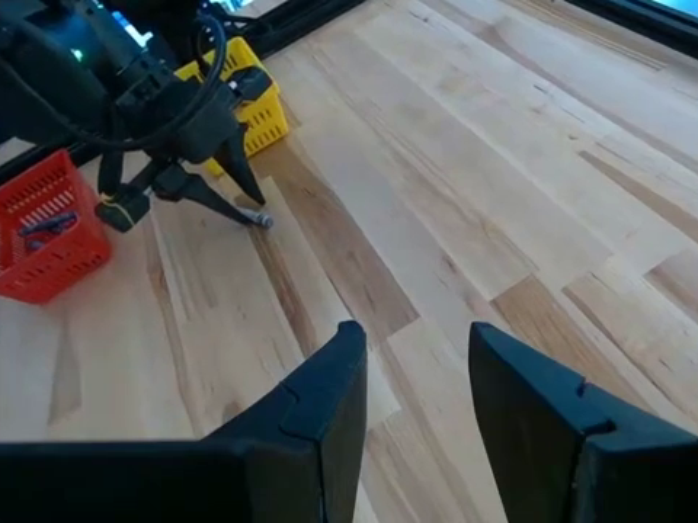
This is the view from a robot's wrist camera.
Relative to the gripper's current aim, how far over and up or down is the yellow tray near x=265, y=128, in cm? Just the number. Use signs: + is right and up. -13.1, 1.3
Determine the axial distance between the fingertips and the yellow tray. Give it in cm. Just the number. 41.1
